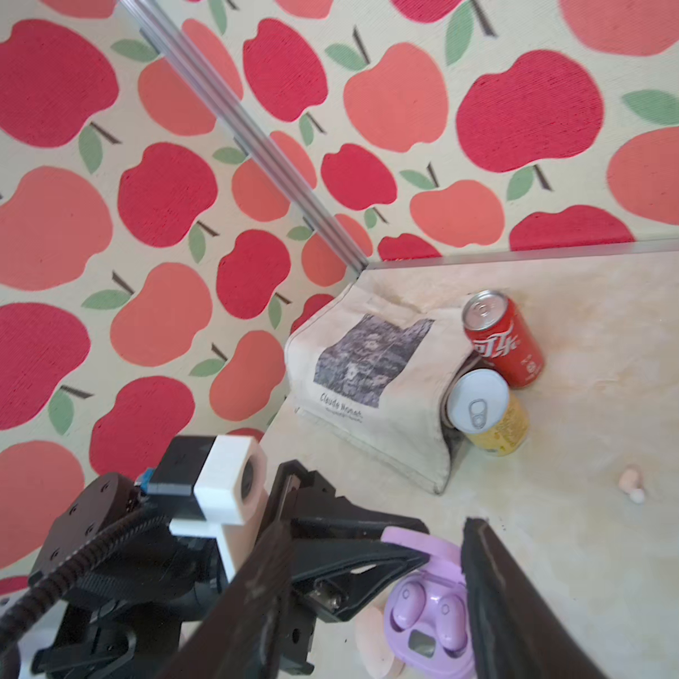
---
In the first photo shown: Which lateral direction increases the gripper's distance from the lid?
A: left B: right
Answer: A
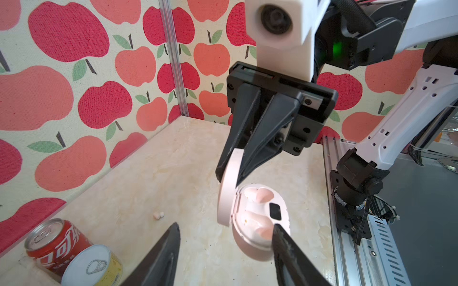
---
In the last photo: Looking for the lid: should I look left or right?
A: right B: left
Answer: B
